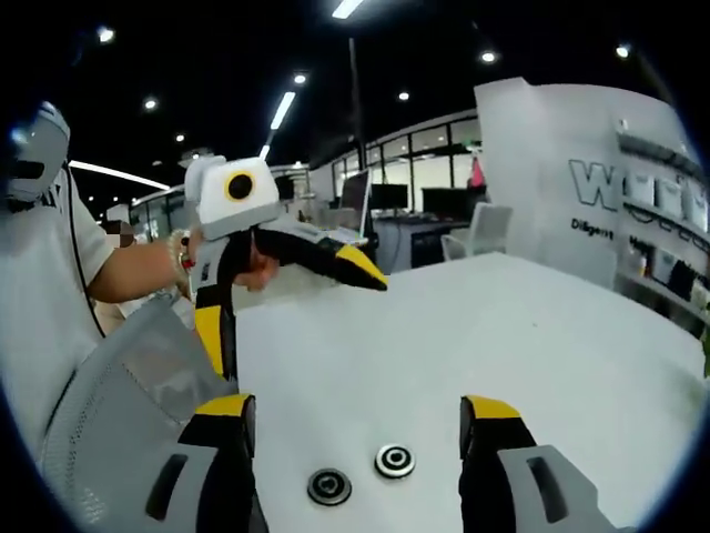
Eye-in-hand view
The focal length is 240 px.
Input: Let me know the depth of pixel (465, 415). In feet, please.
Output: 0.3 ft
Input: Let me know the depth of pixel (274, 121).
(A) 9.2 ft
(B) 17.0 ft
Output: (A) 9.2 ft
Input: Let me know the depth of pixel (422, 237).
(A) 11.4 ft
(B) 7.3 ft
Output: (B) 7.3 ft
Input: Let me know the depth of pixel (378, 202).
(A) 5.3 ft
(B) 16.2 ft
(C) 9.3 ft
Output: (C) 9.3 ft
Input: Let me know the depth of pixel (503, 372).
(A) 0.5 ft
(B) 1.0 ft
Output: (B) 1.0 ft
